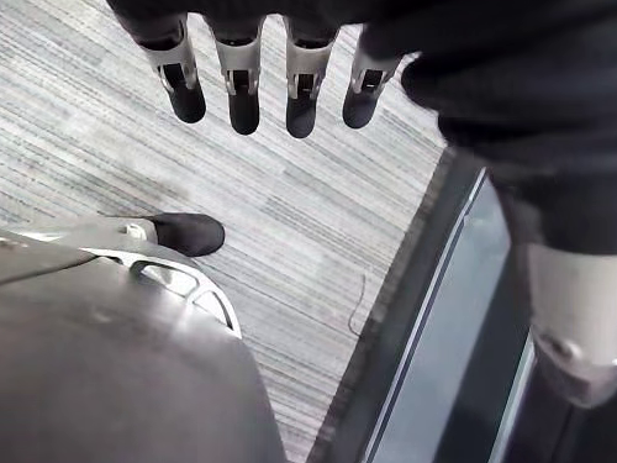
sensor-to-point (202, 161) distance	22.5 inches
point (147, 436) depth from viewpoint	3.3 inches
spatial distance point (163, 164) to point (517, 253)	21.4 inches
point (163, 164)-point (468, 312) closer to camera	Point (163, 164)
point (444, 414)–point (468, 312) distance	6.4 inches
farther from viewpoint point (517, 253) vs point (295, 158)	Point (295, 158)
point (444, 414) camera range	24.4 inches
